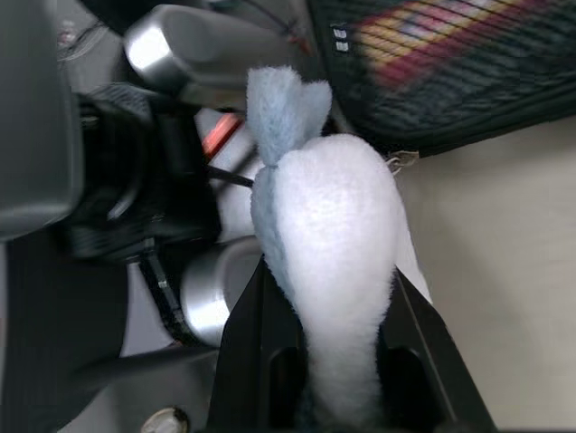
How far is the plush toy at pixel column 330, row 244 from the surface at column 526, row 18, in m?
0.160 m
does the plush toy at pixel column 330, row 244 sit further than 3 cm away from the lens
yes
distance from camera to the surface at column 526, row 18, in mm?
154 mm
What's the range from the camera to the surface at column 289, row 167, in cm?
6.5 cm
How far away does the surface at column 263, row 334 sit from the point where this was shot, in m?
0.062 m
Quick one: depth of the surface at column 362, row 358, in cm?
6.5 cm
